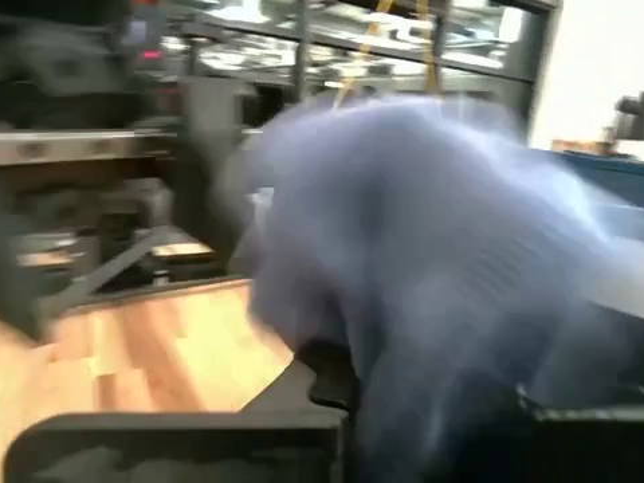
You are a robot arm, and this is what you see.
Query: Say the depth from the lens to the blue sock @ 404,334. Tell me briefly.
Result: Roughly 7.2 centimeters.
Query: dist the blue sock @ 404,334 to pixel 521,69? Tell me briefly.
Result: ~421.9 centimeters
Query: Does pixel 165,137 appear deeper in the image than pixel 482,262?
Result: Yep
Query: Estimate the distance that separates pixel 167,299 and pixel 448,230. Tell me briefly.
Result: 61.0 centimeters or so.
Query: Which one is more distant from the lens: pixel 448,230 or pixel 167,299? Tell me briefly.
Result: pixel 167,299
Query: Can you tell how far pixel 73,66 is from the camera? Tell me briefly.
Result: Maybe 14.3 centimeters.
